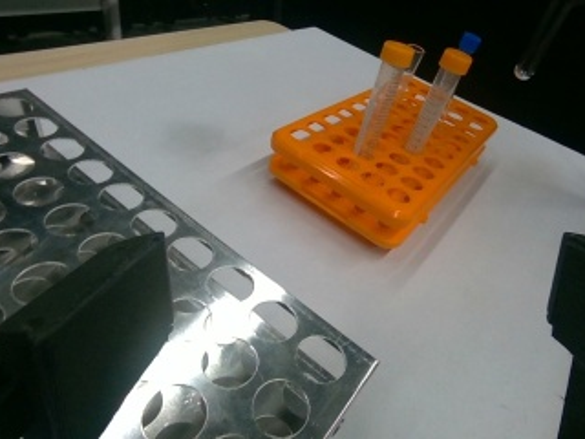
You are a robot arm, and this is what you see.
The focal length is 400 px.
From this vantage point, how far off is pixel x=351, y=196 in millimetres? Roughly is fine.
276 mm

From where this photo was taken, how far away is pixel x=280, y=202 in millimetres? Roughly is fine.
322 mm

Give me the depth of pixel x=529, y=225. Answer in millimetres. Roughly is fine.
362 mm

please estimate depth for pixel x=282, y=258
Answer in millimetres. Roughly is fine.
279 mm

How much distance lies between pixel x=256, y=145 and pixel x=15, y=240, point to point in millimetres? Roughly is fine.
239 mm

